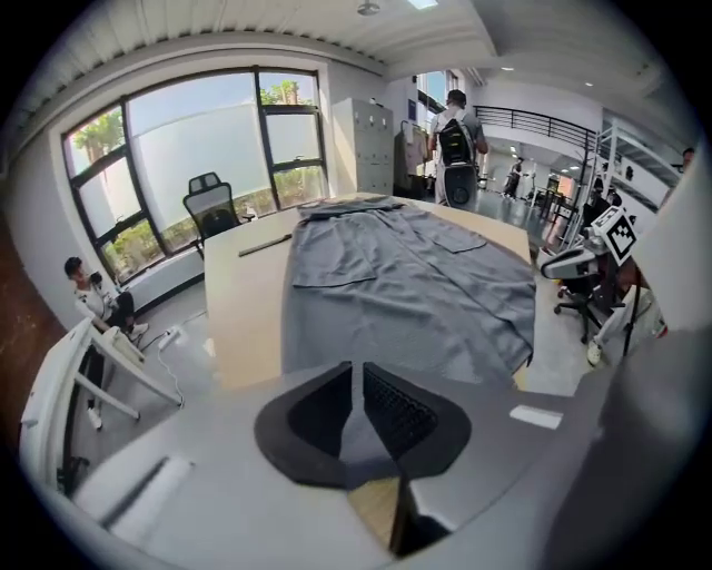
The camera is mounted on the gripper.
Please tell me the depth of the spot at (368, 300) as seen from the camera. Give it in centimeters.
25.4 cm

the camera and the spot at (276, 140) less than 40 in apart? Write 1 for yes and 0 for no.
0

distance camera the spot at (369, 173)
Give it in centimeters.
219.3 cm

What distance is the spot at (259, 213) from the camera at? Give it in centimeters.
217.9 cm

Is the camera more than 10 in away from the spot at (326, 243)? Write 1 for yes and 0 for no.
1

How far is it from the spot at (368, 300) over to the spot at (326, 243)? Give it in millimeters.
228 mm

